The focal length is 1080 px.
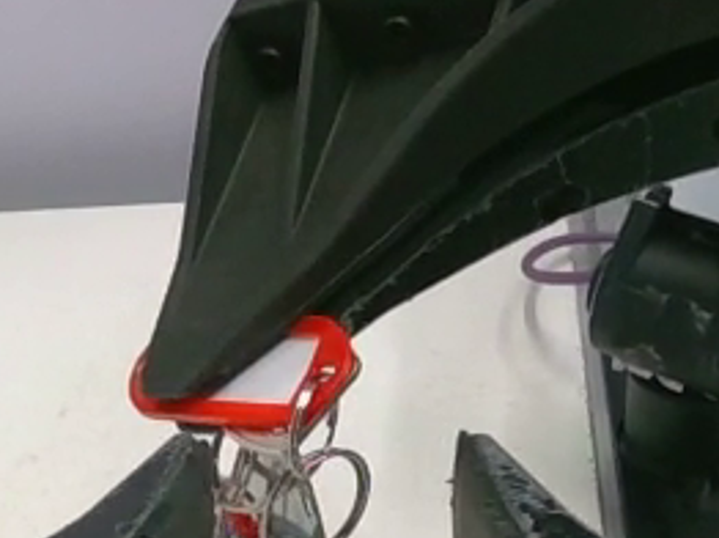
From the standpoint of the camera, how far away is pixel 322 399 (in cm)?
17.7

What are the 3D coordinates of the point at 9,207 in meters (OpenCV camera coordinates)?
(-0.279, -0.049, 0.855)

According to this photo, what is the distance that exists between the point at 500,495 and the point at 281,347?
0.078m

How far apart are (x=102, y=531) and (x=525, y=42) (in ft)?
0.356

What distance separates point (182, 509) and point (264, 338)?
0.070m

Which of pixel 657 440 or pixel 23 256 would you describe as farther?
pixel 23 256

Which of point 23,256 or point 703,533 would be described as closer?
point 703,533

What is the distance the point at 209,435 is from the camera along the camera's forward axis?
0.621 feet

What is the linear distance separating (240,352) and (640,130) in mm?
80

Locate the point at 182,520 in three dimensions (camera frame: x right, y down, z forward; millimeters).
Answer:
(-19, 28, 117)

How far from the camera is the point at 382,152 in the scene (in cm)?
18.3

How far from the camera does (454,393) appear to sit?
60.1 centimetres

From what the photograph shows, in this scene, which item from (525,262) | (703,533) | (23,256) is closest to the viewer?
(703,533)

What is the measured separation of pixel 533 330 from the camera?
24.98 inches

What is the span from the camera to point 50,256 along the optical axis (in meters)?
0.742

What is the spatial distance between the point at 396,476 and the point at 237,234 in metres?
0.381

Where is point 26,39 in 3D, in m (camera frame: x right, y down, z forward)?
(-0.236, -0.161, 0.762)

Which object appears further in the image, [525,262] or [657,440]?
[525,262]

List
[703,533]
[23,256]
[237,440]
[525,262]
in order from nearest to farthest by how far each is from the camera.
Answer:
1. [237,440]
2. [703,533]
3. [525,262]
4. [23,256]

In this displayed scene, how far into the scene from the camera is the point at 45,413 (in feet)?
2.040

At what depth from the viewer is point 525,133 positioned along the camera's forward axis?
0.191 m

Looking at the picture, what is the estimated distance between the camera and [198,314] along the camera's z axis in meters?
0.192

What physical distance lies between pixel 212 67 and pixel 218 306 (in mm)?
51
